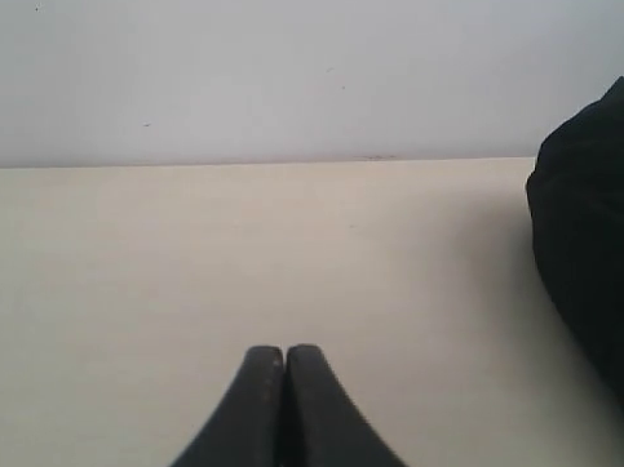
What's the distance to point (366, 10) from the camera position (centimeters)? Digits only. 62.8
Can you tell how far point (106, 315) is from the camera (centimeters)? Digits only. 46.3
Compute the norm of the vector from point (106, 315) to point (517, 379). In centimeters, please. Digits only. 28.5
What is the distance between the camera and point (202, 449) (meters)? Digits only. 0.081
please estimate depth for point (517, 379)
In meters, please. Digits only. 0.413
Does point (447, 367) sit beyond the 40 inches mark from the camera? no
